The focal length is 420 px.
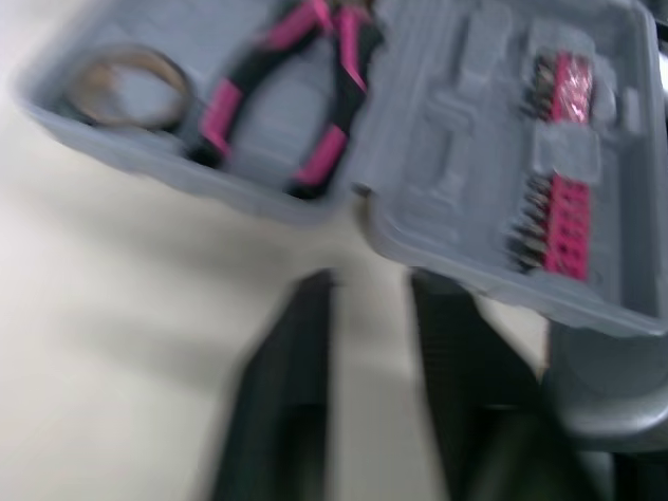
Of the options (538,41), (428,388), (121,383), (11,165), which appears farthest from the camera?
(538,41)

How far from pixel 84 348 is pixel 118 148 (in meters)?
0.067

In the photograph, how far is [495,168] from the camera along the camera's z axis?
17.6cm

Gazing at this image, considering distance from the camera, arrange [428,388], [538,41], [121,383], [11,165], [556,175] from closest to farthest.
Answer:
[428,388] → [121,383] → [11,165] → [556,175] → [538,41]

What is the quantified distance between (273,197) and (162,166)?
0.133ft

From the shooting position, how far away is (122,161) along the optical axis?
0.147 meters

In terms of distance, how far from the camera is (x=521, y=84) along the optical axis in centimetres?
19.9

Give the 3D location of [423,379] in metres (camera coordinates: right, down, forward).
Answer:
(0.018, 0.026, 0.084)

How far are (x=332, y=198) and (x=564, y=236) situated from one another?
9.1 cm

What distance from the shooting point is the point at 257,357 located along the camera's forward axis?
73 mm

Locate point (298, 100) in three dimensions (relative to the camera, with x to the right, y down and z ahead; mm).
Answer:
(-15, -63, 174)

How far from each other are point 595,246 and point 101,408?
0.621ft

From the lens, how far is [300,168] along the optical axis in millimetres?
158

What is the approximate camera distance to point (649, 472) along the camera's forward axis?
15.5cm

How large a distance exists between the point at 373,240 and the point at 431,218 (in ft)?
0.087

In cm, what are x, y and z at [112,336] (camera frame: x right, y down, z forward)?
(-6.9, 2.7, 12.9)

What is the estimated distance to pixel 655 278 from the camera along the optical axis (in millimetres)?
157

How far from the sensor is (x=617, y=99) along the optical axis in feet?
0.668

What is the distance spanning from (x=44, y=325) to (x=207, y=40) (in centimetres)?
13.1

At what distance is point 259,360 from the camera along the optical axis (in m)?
0.072

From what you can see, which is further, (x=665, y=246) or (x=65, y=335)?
(x=665, y=246)

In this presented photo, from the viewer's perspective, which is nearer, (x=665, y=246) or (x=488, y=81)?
(x=665, y=246)

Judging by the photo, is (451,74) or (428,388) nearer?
(428,388)
